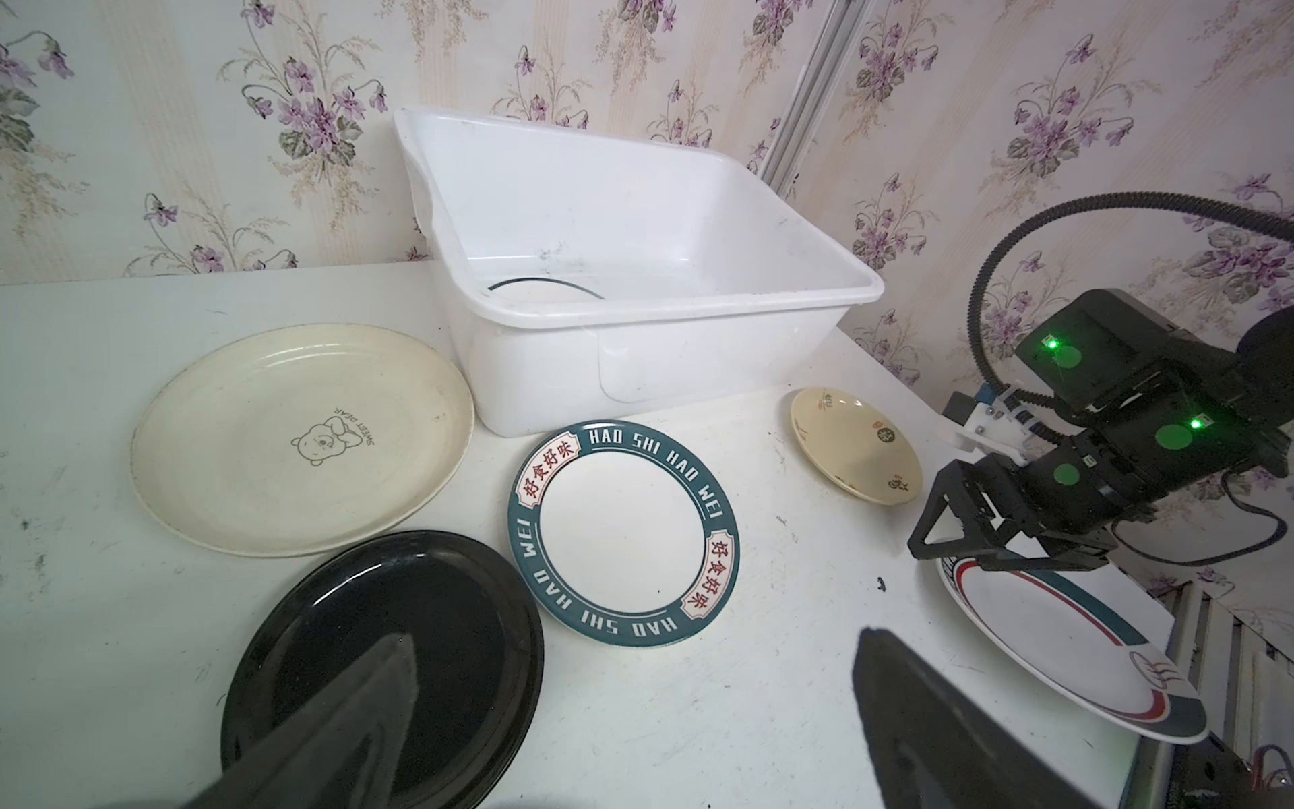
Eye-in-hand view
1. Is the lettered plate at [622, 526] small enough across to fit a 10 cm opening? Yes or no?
No
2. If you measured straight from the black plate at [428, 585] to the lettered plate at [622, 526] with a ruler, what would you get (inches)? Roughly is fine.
6 in
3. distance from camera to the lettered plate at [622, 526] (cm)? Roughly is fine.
36 cm
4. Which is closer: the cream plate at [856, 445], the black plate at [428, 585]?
The black plate
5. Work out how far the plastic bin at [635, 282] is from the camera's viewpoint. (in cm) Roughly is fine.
61 cm
